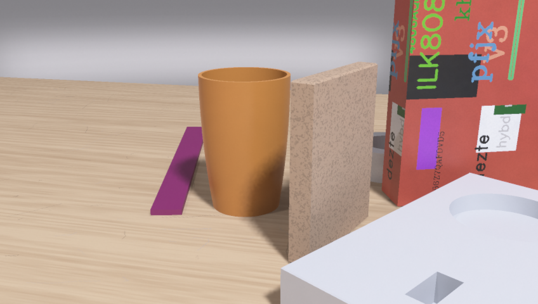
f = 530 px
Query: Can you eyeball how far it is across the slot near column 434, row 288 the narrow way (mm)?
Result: 10
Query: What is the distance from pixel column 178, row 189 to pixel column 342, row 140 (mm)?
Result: 115
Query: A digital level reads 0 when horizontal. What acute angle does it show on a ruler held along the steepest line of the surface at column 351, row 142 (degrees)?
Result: 90
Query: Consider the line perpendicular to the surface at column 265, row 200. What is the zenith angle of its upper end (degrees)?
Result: 82
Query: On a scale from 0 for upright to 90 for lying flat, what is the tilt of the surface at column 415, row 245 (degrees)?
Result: 90
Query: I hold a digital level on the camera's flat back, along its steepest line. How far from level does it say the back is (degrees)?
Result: 72
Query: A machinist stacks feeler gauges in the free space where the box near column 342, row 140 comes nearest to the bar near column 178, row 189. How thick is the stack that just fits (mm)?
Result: 73
